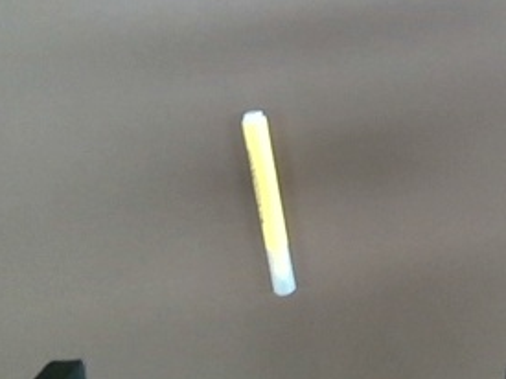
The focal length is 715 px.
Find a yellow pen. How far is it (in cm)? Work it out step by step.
Location: (267, 203)
Edges: (252, 110), (286, 295)
Size in pixels = √((286 - 252)² + (295 - 110)²) = 188 px
Physical size ≈ 13.6 cm
Distance from the camera = focal length × physical size / size in pixels = 715 × 13.6 / 188 = 51.7 cm
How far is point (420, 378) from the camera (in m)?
0.540
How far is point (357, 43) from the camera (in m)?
0.478
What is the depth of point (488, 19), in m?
0.481
